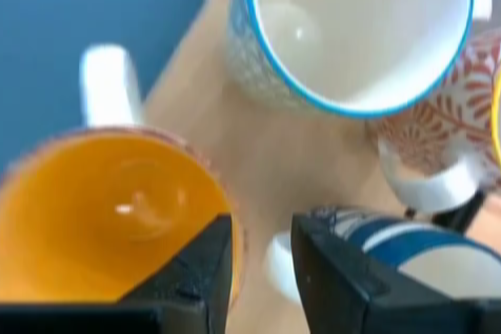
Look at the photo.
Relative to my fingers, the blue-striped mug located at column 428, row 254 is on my right.
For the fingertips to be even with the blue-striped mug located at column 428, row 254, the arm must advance 0.013 m.
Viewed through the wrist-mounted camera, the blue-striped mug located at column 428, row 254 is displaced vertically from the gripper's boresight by 0.016 m down.
